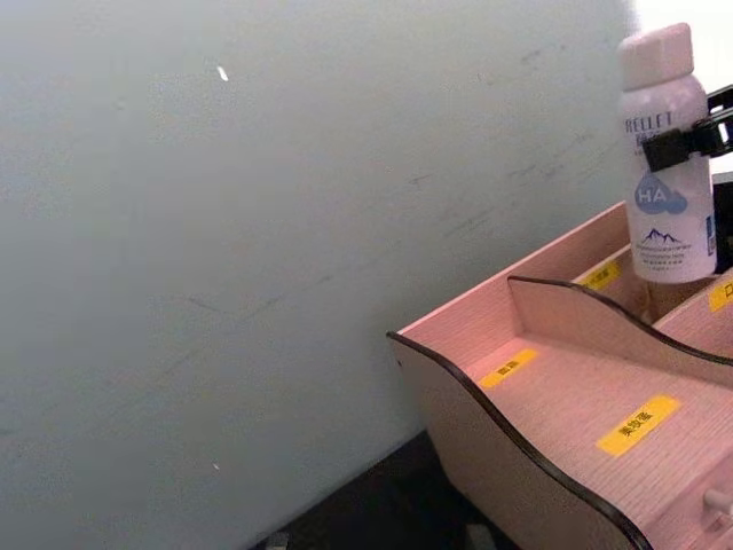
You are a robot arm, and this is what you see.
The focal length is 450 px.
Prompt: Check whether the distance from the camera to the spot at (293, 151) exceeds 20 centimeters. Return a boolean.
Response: true

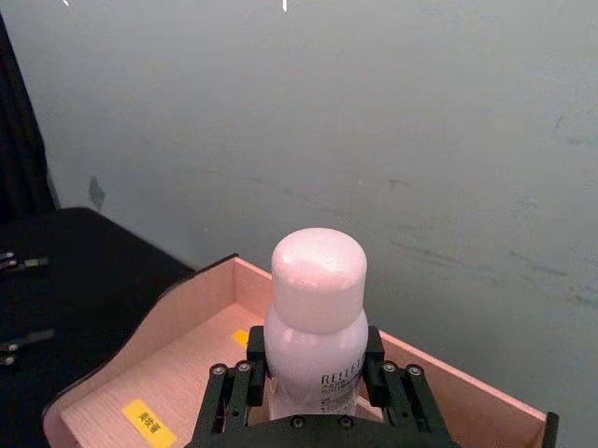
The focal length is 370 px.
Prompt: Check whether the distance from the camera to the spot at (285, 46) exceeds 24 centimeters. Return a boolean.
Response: true

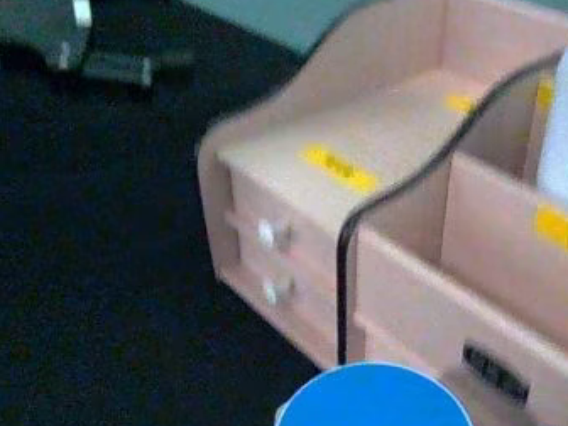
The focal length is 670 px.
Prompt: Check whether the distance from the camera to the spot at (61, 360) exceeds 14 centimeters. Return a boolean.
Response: true

